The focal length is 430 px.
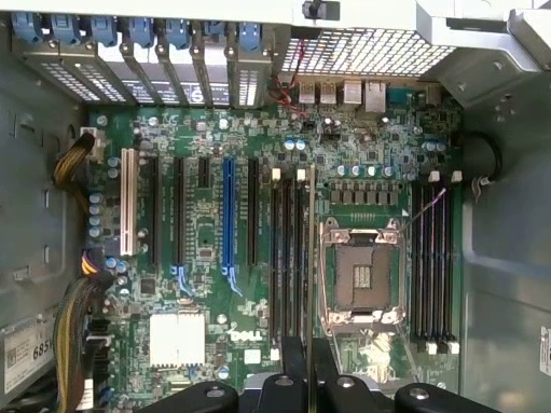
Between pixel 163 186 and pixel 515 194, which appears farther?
pixel 163 186

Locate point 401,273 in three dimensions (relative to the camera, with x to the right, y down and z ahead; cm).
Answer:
(11.0, 5.9, 37.0)

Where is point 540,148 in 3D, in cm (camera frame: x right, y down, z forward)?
(17.3, -3.8, 27.7)

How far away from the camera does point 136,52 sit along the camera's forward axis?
0.824 ft

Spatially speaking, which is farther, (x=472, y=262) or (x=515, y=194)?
(x=472, y=262)

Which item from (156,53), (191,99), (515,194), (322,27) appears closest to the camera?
(322,27)

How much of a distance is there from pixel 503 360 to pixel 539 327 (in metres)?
0.053

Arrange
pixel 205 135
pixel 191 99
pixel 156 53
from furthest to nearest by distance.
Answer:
pixel 205 135, pixel 191 99, pixel 156 53

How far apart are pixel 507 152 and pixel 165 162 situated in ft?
0.879

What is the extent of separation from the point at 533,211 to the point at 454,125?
0.400ft

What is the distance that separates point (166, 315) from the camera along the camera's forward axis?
0.348 m

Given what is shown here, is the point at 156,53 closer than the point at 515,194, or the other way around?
the point at 156,53

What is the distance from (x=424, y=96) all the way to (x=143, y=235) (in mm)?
266

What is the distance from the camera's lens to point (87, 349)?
32.1 centimetres

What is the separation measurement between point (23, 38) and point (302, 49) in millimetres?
162

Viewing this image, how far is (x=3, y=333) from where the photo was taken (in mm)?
231

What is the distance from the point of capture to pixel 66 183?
293mm

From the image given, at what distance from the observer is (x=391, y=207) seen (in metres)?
0.372

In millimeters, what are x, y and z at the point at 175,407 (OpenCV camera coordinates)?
(-22, 44, 91)

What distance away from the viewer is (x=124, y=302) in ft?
1.144

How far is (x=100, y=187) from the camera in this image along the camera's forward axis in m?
0.349

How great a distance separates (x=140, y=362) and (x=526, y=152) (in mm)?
337

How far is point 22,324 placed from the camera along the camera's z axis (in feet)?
0.827
